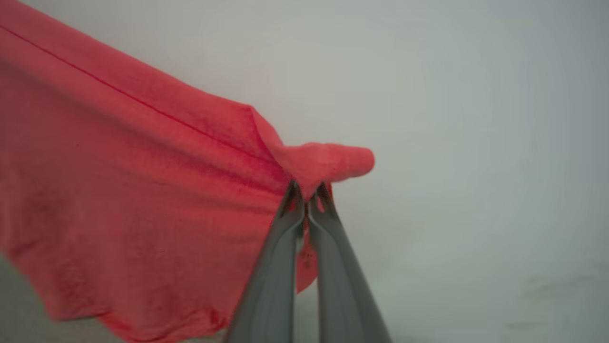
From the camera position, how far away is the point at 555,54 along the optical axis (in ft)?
0.62

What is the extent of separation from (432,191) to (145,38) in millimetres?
344

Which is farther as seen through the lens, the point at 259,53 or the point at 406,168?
the point at 406,168

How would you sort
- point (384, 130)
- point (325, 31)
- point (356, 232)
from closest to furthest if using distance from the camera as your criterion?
point (325, 31)
point (384, 130)
point (356, 232)

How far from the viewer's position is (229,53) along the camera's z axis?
0.22 m

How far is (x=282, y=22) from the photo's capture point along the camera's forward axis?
20.6cm

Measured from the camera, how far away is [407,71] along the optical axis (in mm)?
212

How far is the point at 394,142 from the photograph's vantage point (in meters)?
0.24

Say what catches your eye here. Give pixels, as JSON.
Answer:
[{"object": "red jersey garment", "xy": [143, 190]}]

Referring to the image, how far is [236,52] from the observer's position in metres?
0.22

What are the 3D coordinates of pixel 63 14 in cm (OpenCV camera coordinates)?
(-24.7, -15.9, 22.4)

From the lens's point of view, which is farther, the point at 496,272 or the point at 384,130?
the point at 496,272

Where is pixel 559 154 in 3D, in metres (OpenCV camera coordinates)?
(0.263, -0.014, 0.227)

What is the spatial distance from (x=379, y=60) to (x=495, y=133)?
0.453 ft

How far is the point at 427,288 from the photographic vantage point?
0.34 metres

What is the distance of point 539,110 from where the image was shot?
21.1 cm

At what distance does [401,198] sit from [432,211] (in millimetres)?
42

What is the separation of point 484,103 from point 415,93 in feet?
0.21
